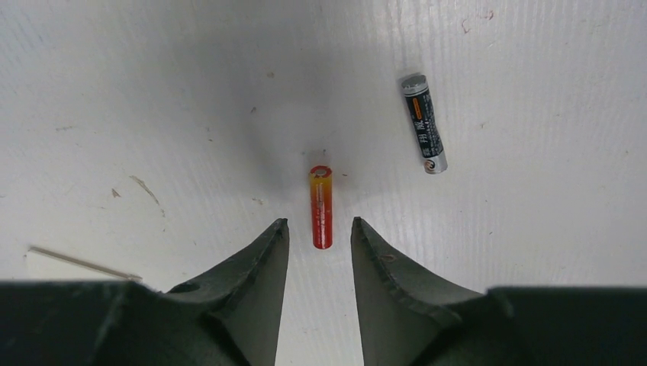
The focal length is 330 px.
Is my hand over to the right of the dark grey battery seen at x=414, y=84?
no

From the dark grey battery seen at x=414, y=84, which vertical direction in the image leads to the red-orange cylindrical battery seen at x=320, y=171? Say up or down.
down

